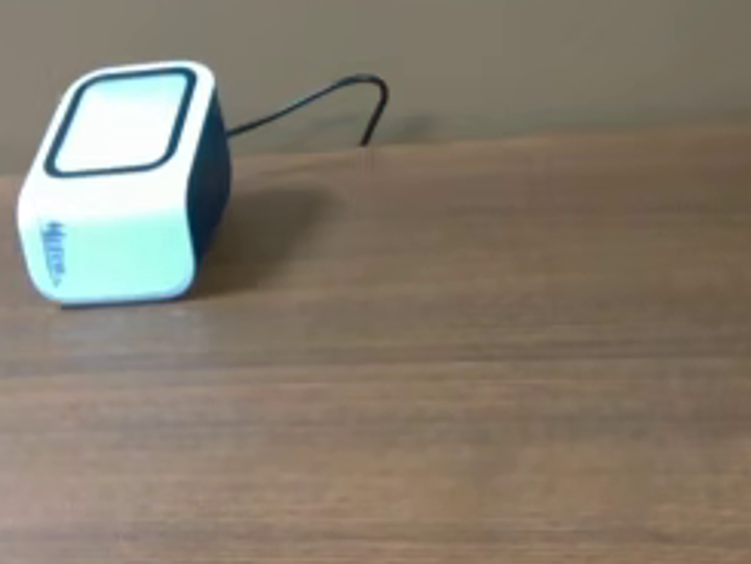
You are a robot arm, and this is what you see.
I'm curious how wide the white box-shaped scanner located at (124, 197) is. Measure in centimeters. 10.1
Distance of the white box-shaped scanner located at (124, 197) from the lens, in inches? 19.2
